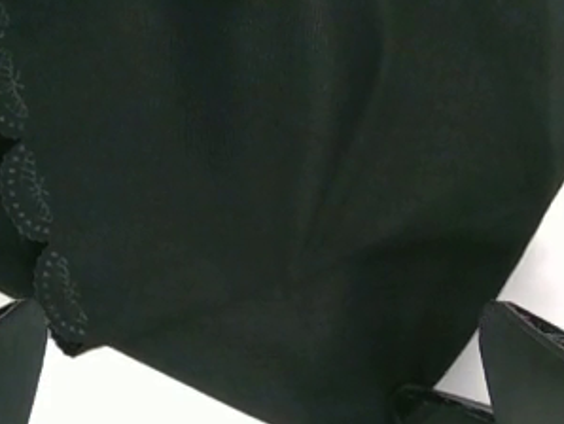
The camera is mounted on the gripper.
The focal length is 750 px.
Distance from camera to point (x=159, y=16): does it exceed 10 cm?

Yes.

Is it the case that point (x=2, y=216) is closer to the camera than point (x=379, y=392)?

Yes.

Quick one: depth of point (x=17, y=347) (cm)?

About 13.2 cm from the camera.

Pick the farther one: point (x=479, y=224) or point (x=46, y=97).

That would be point (x=479, y=224).

Say the depth of point (x=460, y=264). Answer in cm.

32.2 cm from the camera.

Measure the straight-line distance from point (x=17, y=347) to point (x=159, y=16). Answer in cm.

Around 14.8 cm.

I need the actual distance from point (x=2, y=216) to point (x=479, y=224), not the on-screen one. Answer in cm.

Just about 19.1 cm.

Q: distance between point (x=379, y=392) and point (x=46, y=97) (cm)?

Looks like 18.1 cm.

